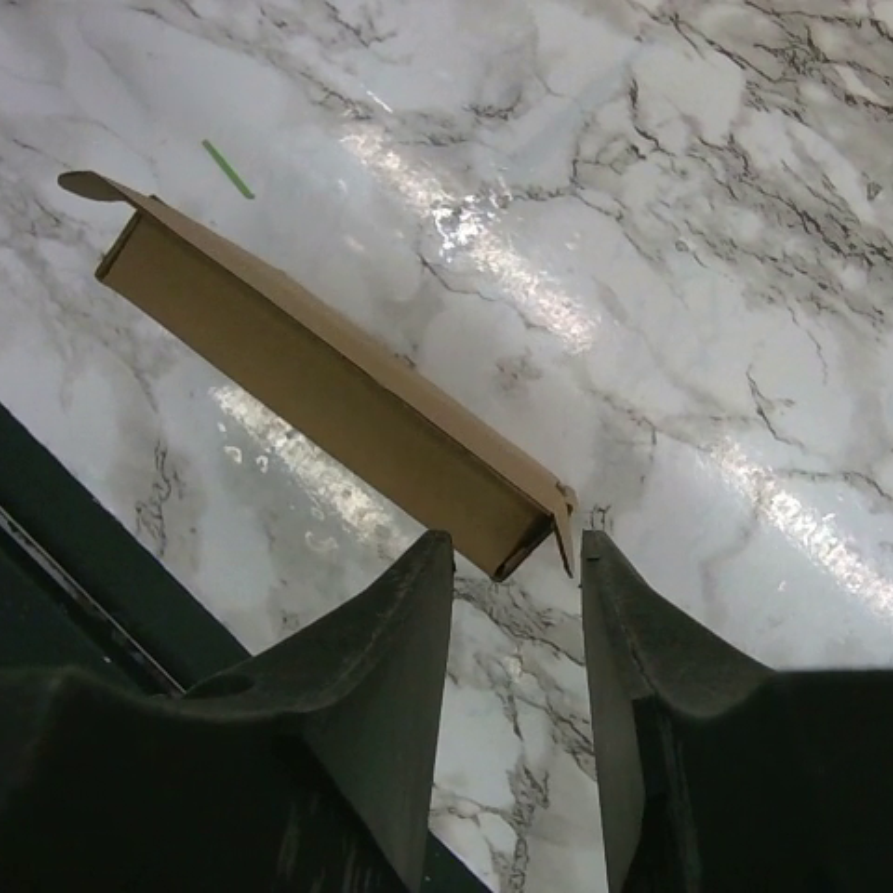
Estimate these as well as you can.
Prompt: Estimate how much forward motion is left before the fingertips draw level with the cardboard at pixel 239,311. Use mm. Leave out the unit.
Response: 59

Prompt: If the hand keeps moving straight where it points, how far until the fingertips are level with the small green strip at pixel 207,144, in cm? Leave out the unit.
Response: 17.9

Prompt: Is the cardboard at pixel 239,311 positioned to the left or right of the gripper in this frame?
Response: left

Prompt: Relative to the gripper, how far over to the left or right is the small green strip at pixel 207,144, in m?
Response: left 0.117

